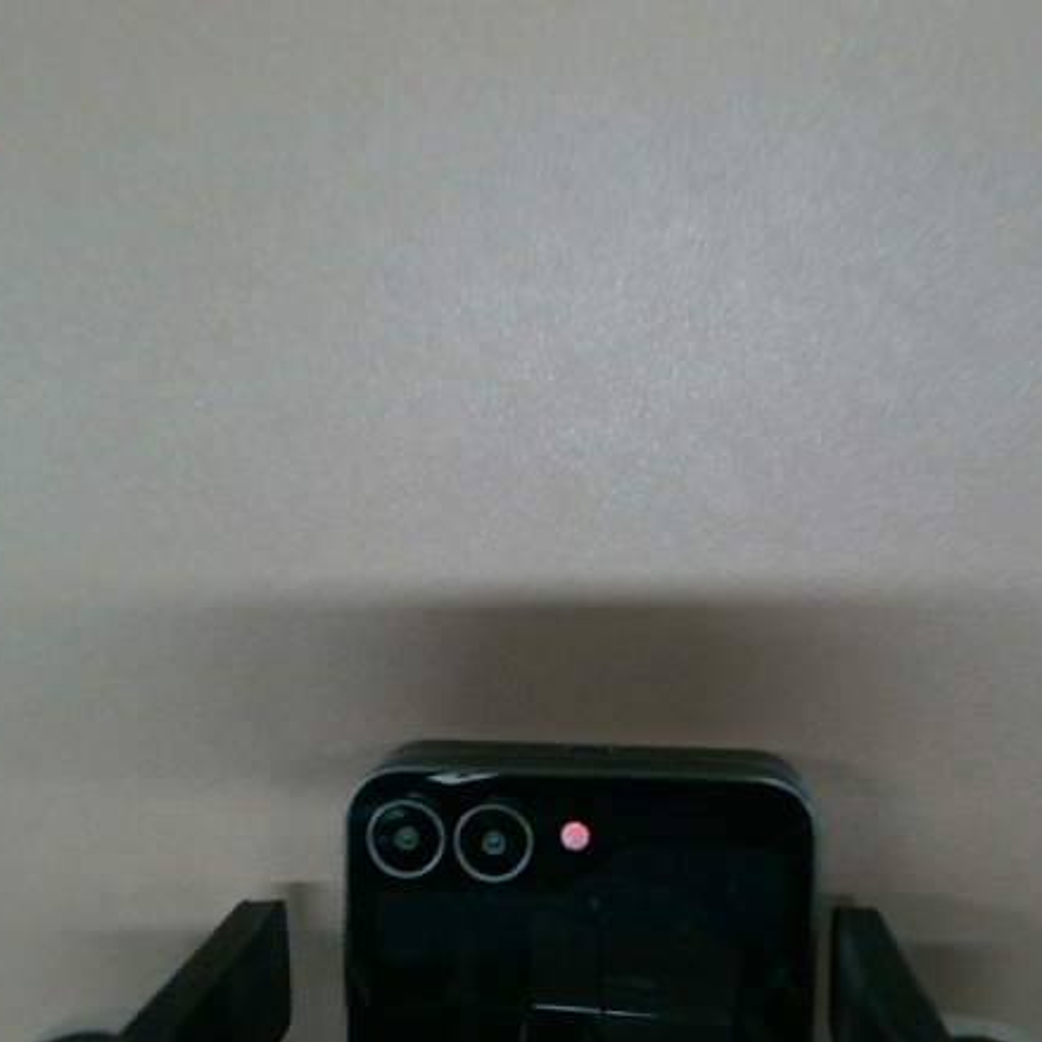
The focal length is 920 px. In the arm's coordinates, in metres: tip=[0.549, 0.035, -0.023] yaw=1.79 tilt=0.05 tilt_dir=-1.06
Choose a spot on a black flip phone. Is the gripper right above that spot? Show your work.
Black flip phone: pixel (582, 948)
Where the gripper would land: (562, 927)
Gap right in the picture ≈ 0.007 m
Gap up in the picture ≈ 0.013 m (as if seen from straight overhead; perspective puts the point's pixel below the landing spot)
Picture right, in the arm's axes = (cos(yaw), sin(yaw)) = (cos(1.79), sin(1.79)) = (-0.217, 0.976)
Picture up, in the arm's axes = (-sin(yaw), cos(yaw)) = (-0.976, -0.217)
Move = gap right * picture right + gap up * picture up = 0.007 * (-0.217, 0.976) + 0.013 * (-0.976, -0.217) = (-0.014, 0.004) m
Target = tip + move = (0.549, 0.035) + (-0.014, 0.004) = (0.535, 0.039) m
Distance to move = sqrt((-0.014)^2 + 0.004^2) = 0.015 m
Lined up (within 0.02 m)? 0.015 < 0.02, so yes
